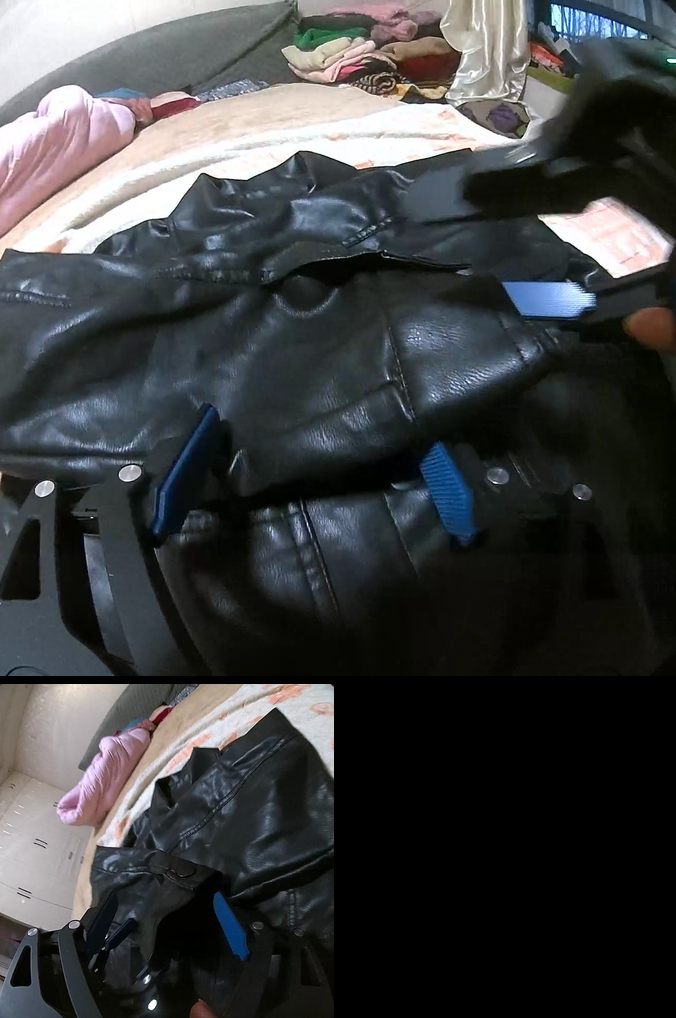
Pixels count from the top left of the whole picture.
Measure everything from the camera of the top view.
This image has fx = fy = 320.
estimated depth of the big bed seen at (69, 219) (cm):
32
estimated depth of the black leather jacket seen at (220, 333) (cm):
15
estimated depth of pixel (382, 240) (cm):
20
